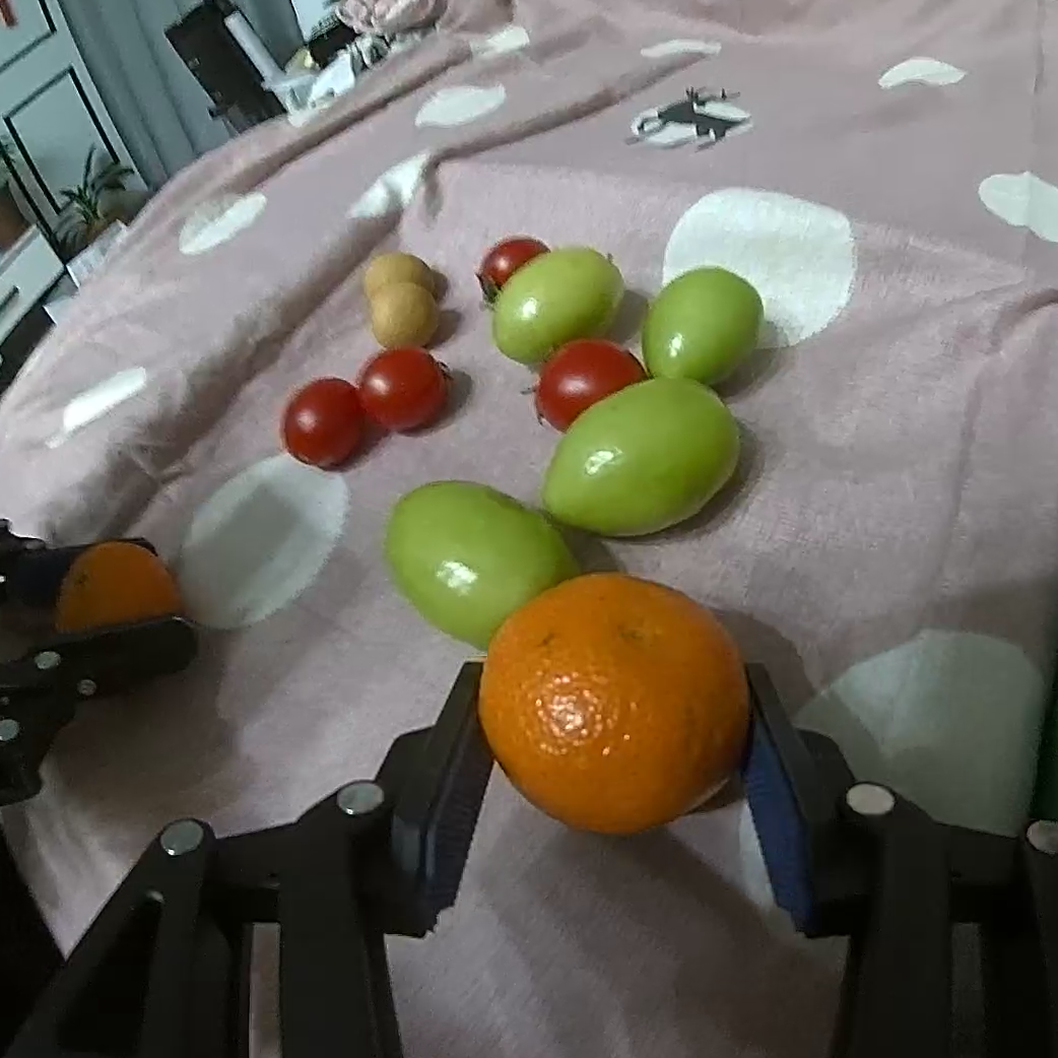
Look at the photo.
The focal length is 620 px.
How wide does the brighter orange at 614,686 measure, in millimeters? 45 mm
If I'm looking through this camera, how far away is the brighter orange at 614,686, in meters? 0.095 m
